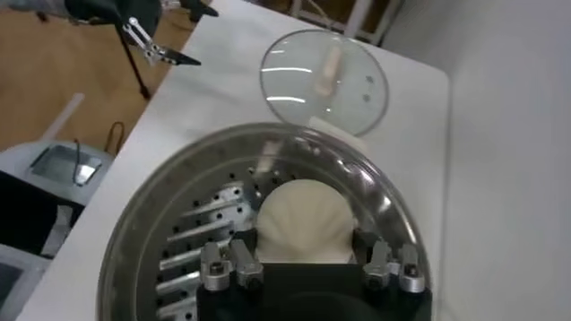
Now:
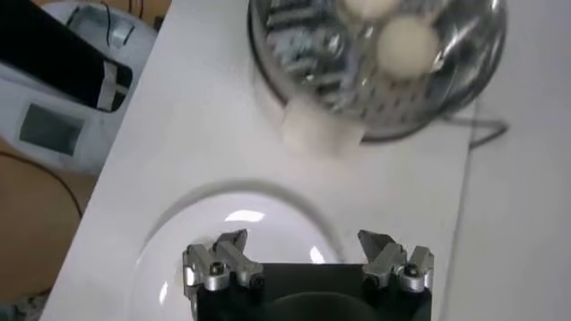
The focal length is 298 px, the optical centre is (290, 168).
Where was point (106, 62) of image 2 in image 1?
[60, 205]
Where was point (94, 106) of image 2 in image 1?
[39, 253]
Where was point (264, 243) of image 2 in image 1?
out of view
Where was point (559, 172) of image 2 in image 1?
out of view
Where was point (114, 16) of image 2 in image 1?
[83, 155]
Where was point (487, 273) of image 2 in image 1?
out of view
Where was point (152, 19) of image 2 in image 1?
hidden
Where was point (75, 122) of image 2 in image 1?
[12, 272]
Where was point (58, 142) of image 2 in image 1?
out of view
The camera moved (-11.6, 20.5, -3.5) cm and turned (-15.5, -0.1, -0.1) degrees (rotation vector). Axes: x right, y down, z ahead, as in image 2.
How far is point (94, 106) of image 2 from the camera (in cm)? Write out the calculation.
Same point in image 1: (39, 253)
Lens distortion: small
With the camera's turn undone = (39, 253) rotated by (15.5, 0.1, 0.1) degrees = (49, 170)
Parallax in y = 170 - 106 = 64 px
Pixels from centre = 170 - 168 = 2 px
Depth = (focal length · move down - pixels from centre · move ahead) / parallax = (298 · 20.5 - 2 · (-3.5)) / 64 = (6109 - (-7)) / 64 = 6116 / 64 = 95.6 cm
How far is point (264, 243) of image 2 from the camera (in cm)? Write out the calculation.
Same point in image 1: out of view, so can't triangulate
Estimated depth ≈ 45.9 cm
